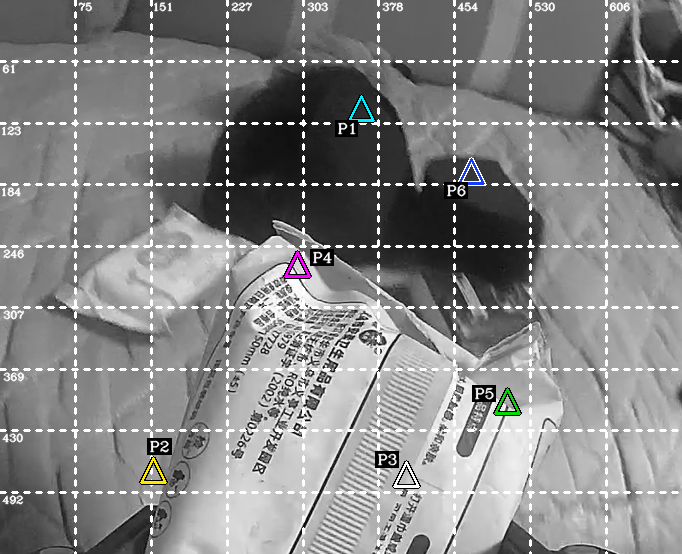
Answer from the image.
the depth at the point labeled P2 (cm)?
26.8 centimeters.
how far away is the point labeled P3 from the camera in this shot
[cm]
11.4 centimeters, roughly.
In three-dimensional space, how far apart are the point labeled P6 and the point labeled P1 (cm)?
roughly 9.1 centimeters
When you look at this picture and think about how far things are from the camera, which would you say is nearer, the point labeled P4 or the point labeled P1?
It's the point labeled P4.
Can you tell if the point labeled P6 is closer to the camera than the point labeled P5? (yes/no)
No
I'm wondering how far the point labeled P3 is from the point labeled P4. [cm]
approx 5.4 centimeters
